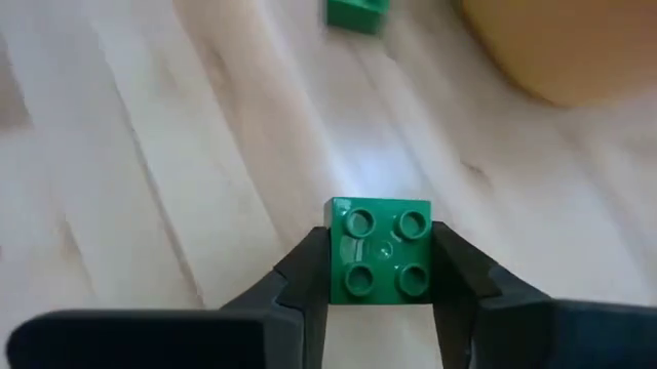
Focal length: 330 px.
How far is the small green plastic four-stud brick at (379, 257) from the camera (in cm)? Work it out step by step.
True size ≈ 2.9 cm
Edge pixels: (379, 199), (379, 303)
Size in the image = 303 - 199 = 104 px
Depth = focal length · true size / size in the image = 330 · 2.9 / 104 = 9.2 cm
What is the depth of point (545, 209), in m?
0.161
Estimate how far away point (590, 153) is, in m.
0.167
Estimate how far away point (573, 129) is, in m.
0.169
